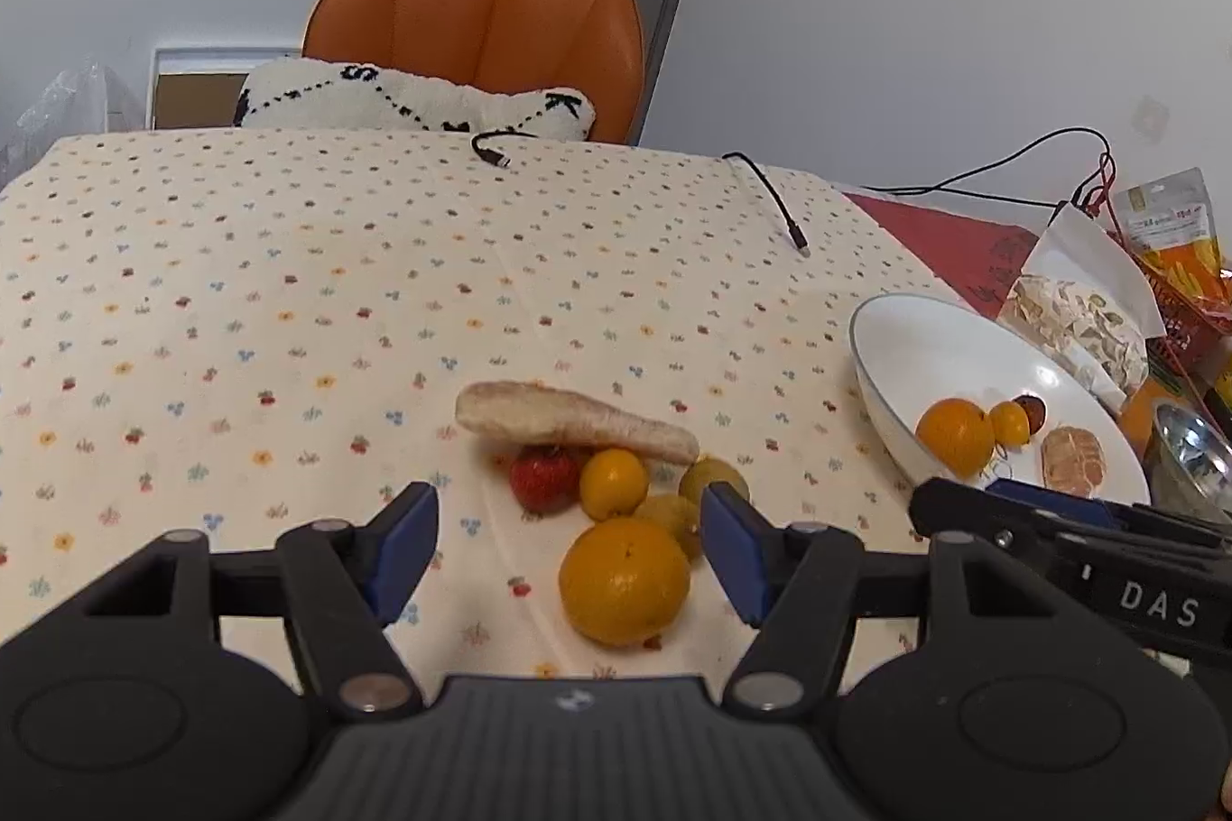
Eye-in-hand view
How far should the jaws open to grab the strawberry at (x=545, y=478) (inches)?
Around 1.0 in
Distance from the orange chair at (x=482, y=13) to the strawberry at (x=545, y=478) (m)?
Around 0.850 m
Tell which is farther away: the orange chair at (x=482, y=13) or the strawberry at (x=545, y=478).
The orange chair
